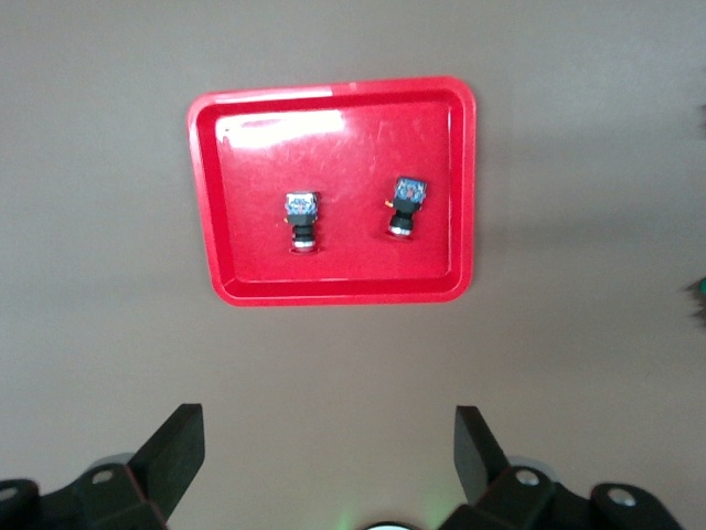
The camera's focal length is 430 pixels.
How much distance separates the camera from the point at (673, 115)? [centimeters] About 48.6 cm from the camera.
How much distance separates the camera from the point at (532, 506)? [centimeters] About 9.4 cm from the camera.
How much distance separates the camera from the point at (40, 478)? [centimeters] About 71.6 cm from the camera.
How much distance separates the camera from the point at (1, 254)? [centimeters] About 59.5 cm from the camera.
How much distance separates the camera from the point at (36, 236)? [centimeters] About 58.4 cm from the camera.
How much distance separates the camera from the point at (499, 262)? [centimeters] About 55.2 cm from the camera.
